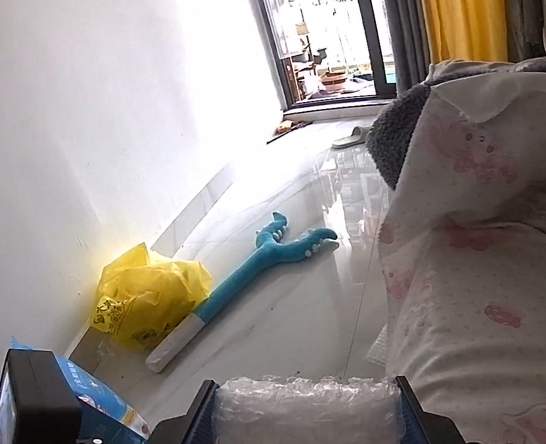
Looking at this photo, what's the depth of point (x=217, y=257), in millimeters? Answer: 1175 mm.
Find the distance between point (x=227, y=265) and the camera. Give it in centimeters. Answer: 111.7 cm.
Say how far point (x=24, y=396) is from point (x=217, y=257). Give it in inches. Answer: 42.2 in.
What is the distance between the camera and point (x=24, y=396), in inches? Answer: 4.2 in.
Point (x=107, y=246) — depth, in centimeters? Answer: 100.5 cm.
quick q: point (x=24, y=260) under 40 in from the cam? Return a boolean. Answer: True
